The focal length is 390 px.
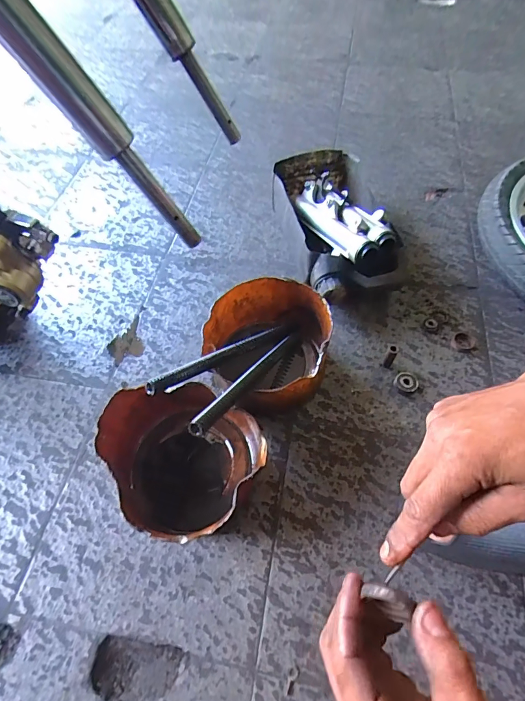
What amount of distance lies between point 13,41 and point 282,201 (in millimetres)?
579

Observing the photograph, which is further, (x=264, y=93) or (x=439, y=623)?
(x=264, y=93)

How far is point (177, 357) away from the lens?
65.2 cm

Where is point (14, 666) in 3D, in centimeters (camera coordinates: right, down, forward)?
(-27.8, 35.4, 44.0)

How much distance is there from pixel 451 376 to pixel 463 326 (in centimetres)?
10.4

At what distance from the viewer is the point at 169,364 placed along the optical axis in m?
0.644

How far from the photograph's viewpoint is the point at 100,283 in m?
0.743

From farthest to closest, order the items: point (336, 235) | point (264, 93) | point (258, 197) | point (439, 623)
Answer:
point (264, 93) > point (258, 197) > point (336, 235) > point (439, 623)

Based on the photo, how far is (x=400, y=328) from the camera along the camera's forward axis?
0.671 metres

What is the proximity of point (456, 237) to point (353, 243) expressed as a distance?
0.294 m

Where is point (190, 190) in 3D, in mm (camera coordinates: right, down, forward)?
(-164, -362, 890)

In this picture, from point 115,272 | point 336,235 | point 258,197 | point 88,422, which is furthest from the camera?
point 258,197

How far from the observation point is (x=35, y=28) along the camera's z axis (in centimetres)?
20.0

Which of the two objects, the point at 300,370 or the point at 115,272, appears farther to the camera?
the point at 115,272

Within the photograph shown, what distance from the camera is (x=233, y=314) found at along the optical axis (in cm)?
62.9

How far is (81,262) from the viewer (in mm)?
775

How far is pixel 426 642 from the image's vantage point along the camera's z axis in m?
0.215

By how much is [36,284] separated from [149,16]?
0.831ft

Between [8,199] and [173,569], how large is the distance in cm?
86.2

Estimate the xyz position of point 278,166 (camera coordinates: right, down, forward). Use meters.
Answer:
(0.031, -0.363, 0.775)

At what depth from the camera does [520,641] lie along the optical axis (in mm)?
439

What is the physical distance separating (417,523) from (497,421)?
0.079 metres
